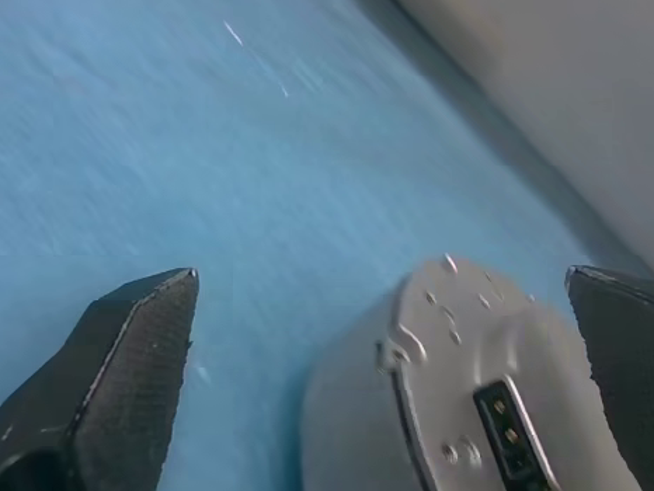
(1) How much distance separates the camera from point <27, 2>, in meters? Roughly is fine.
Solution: Looks like 0.18 meters.
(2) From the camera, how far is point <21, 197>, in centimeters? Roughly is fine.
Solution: Around 13 centimeters.
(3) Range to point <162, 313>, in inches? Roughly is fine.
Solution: Roughly 3 inches from the viewpoint.
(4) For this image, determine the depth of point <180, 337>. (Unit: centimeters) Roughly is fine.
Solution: Close to 10 centimeters.
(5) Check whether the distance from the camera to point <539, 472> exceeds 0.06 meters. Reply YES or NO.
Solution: YES
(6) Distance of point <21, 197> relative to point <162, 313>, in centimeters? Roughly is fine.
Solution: ~6 centimeters
